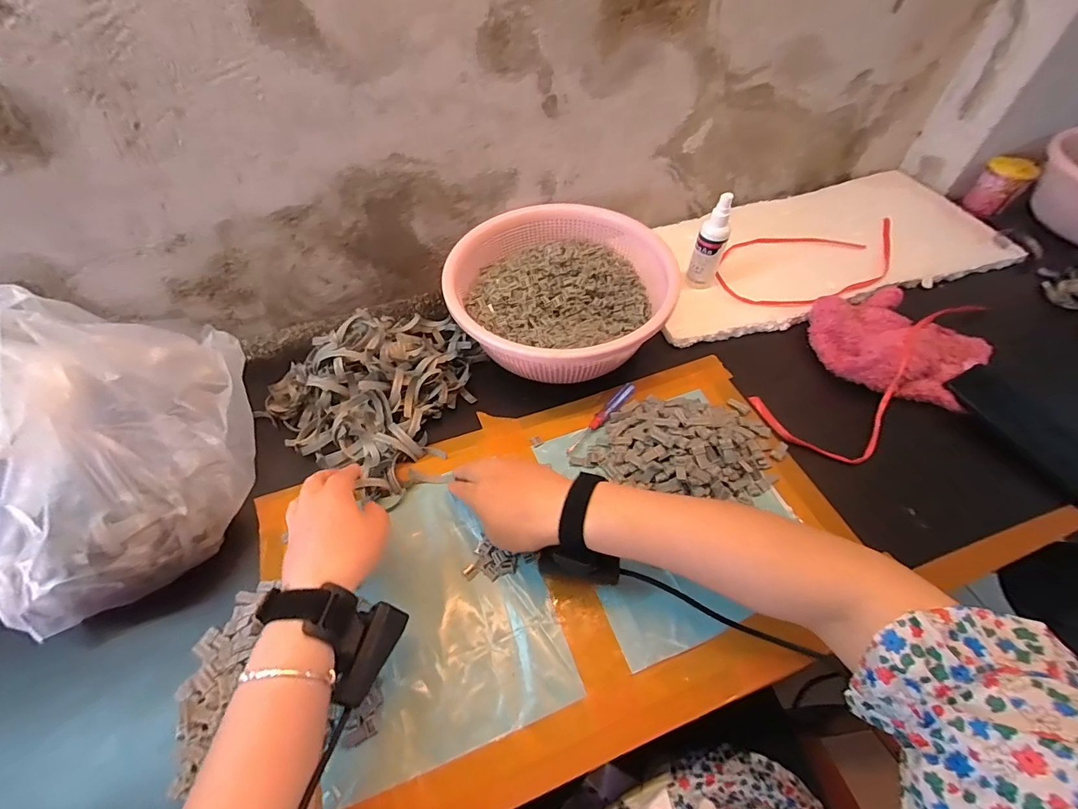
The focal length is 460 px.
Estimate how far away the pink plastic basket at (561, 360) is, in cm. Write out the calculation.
Edge pixels: (441, 286), (681, 286)
Real size across the view ≈ 30.1 cm
Size in pixels = 681 - 441 = 240 px
Depth = focal length * real size / size in pixels = 460 * 30.1 / 240 = 57.7 cm
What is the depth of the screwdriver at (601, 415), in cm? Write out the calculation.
Edge pixels: (633, 383), (567, 453)
Real size across the view ≈ 11.1 cm
Size in pixels = sqrt((633 - 567)^2 + (453 - 383)^2) = 96 px
Depth = focal length * real size / size in pixels = 460 * 11.1 / 96 = 53.2 cm
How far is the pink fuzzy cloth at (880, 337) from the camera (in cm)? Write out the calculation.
Edge pixels: (809, 324), (962, 409)
Real size across the view ≈ 20.8 cm
Size in pixels = sqrt((962 - 809)^2 + (409 - 324)^2) = 175 px
Depth = focal length * real size / size in pixels = 460 * 20.8 / 175 = 54.7 cm
